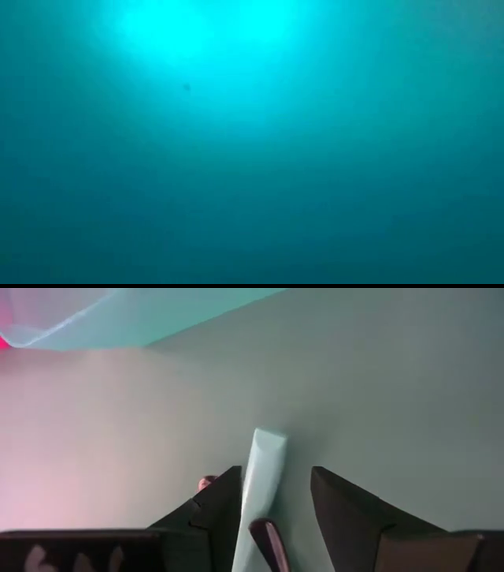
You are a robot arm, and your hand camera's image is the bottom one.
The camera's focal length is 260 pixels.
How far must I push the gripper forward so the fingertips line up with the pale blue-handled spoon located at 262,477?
Close to 3.2 cm.
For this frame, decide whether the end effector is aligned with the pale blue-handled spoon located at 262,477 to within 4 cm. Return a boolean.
true
